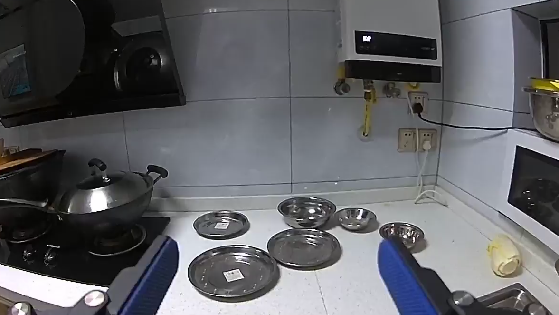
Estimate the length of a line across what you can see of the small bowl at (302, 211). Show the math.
Physical size ≈ 17.0 cm
Edge pixels: (279, 212), (334, 212)
Apparent size = 334 - 279 = 55 px
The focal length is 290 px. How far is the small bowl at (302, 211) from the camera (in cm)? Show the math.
Depth = focal length × physical size / apparent size = 290 × 17.0 / 55 = 89.6 cm
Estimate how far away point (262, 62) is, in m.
0.90
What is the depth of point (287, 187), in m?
1.00
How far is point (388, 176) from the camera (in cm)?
101.3
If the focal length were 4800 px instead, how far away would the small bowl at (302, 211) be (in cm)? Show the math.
Depth = focal length × physical size / apparent size = 4800 × 17.0 / 55 = 1483.6 cm
